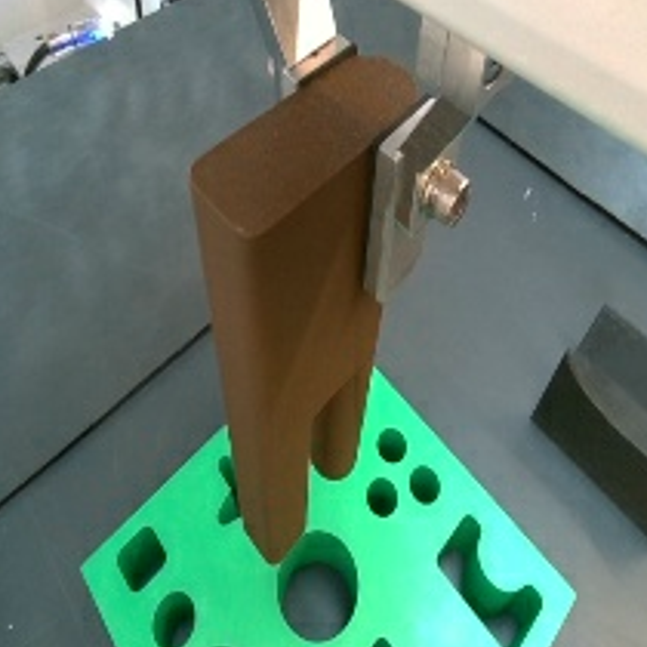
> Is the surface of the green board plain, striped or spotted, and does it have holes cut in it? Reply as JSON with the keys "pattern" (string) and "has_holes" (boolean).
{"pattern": "plain", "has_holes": true}
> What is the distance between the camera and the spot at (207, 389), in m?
It's 0.44 m away.
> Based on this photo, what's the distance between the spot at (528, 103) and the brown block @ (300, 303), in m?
0.58 m
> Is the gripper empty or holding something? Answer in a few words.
Holding something
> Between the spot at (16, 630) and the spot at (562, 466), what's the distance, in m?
Roughly 0.43 m in a straight line.
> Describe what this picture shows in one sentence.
A gripper holds a brown two-pronged block above a green board with variously shaped holes, on a dark grey surface.
